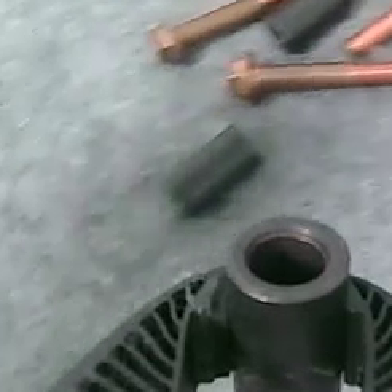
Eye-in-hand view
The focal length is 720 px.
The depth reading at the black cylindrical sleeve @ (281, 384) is 4.7 inches.
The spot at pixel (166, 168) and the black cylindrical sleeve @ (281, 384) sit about 6.7 inches from each other.
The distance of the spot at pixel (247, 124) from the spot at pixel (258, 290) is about 6.9 inches.
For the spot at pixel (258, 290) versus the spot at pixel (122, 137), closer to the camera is the spot at pixel (258, 290).
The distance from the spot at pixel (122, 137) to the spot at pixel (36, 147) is 1.4 inches.
